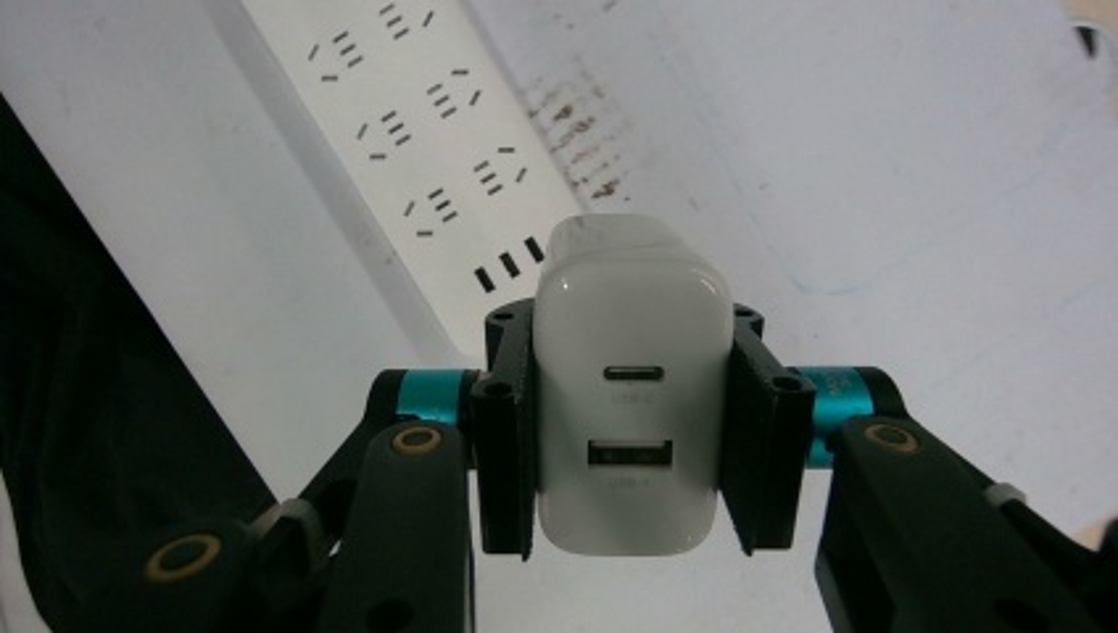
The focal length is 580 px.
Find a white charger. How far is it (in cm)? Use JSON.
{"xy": [634, 307], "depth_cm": 8.6}
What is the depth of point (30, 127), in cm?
28.8
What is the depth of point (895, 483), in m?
0.06
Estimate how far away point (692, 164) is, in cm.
30.5
